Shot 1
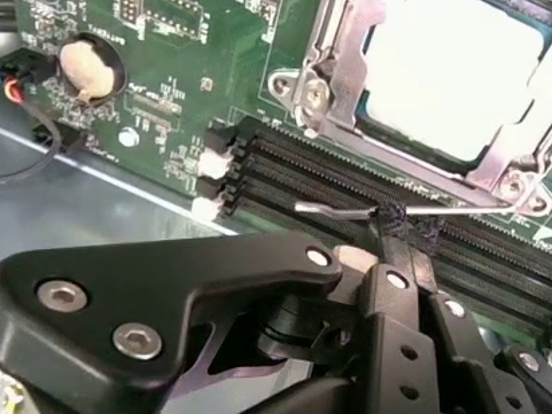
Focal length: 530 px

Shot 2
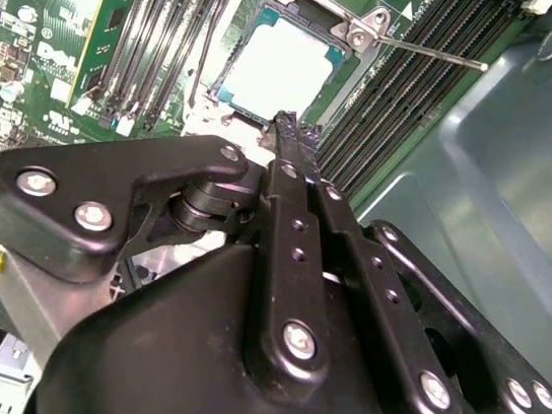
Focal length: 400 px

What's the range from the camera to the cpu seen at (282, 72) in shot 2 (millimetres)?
199
